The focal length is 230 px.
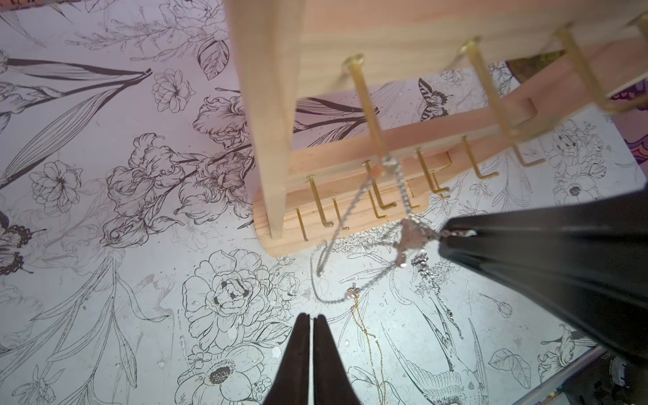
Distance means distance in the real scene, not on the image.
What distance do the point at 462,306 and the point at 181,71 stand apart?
510 mm

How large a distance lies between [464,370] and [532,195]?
0.282 metres

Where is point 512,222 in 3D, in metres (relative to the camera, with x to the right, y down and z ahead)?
(0.061, 0.007, 0.070)

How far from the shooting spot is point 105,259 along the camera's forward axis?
268mm

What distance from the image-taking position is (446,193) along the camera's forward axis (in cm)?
35.2

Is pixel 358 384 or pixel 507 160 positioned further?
pixel 507 160

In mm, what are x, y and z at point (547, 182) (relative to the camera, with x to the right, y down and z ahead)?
(398, -26, 384)

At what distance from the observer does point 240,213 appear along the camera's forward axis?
0.988 feet

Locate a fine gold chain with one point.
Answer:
(369, 344)

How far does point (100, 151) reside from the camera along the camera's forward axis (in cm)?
29.1

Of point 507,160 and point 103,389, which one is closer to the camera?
point 103,389

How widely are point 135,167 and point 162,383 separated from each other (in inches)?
9.55

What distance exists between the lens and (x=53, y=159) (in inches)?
11.08

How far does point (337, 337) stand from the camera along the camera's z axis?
289mm

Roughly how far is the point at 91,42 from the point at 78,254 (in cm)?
27.6

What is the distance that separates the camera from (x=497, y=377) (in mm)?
306

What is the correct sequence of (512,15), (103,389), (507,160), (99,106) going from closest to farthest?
(512,15), (103,389), (99,106), (507,160)

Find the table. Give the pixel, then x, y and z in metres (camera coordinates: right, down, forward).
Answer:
[105, 280], at (-0.242, 0.090, 0.264)

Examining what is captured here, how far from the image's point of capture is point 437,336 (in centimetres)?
30.6
